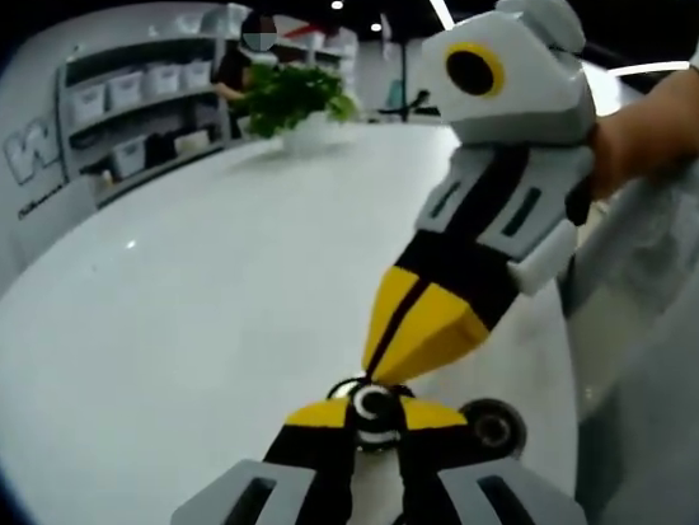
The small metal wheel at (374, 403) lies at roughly 0.12 m from the camera.
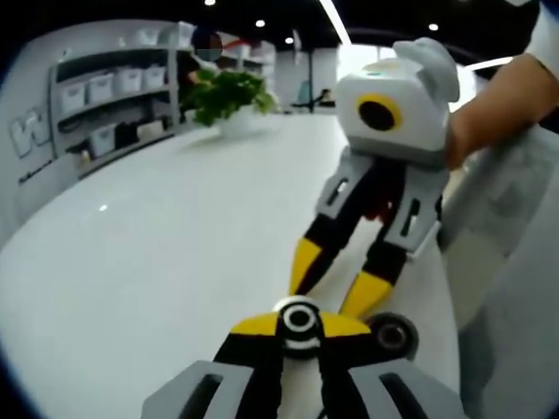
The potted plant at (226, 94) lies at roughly 0.63 m from the camera.
